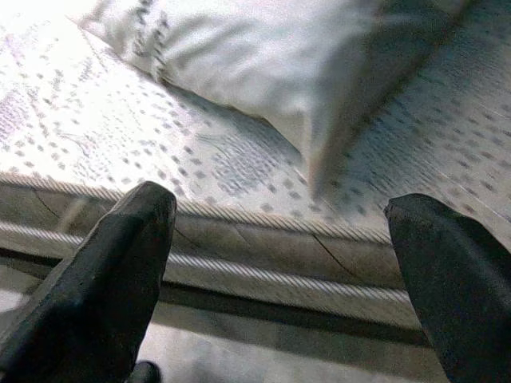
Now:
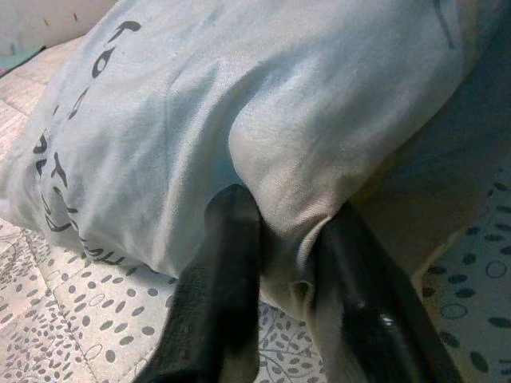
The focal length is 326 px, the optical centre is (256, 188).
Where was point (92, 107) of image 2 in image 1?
[180, 14]
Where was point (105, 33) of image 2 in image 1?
out of view
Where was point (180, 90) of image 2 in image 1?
[226, 31]
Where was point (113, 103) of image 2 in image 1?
[194, 20]
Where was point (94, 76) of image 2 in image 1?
out of view
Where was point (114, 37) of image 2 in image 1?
out of view
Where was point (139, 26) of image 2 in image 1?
out of view
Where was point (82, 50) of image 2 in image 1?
out of view
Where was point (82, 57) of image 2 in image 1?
out of view
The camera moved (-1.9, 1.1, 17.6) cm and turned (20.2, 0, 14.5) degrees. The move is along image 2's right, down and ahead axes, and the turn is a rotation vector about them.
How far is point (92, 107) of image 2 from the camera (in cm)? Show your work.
Same point in image 1: (180, 14)
Lens distortion: small
Without the rotation = (180, 14) rotated by (-20.2, 0, -14.5) degrees = (164, 163)
Parallax in x = 164 − 92 = 72 px
Pixels from centre = 164 − 256 = -92 px
Depth = (focal length × move right − pixels from centre × move ahead) / parallax = (326 × (-1.9) − (-92) × 17.6) / 72 = (-619.4 − (-1619.2)) / 72 = 999.8 / 72 = 13.9 cm
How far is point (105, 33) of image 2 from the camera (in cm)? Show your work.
Same point in image 1: out of view, so can't triangulate
Depth by eye ≈ 18.3 cm
